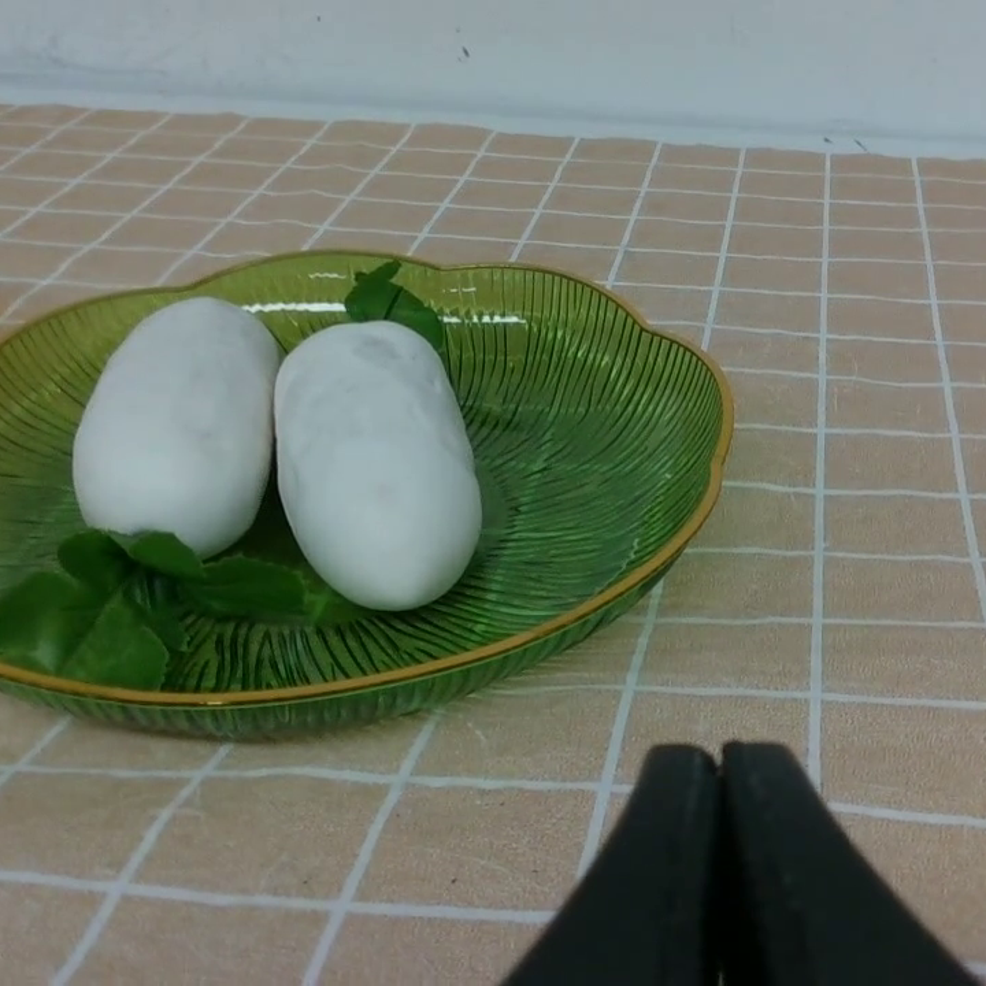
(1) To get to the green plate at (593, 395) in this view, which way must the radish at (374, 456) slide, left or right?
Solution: Right
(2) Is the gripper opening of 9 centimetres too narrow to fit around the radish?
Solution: No
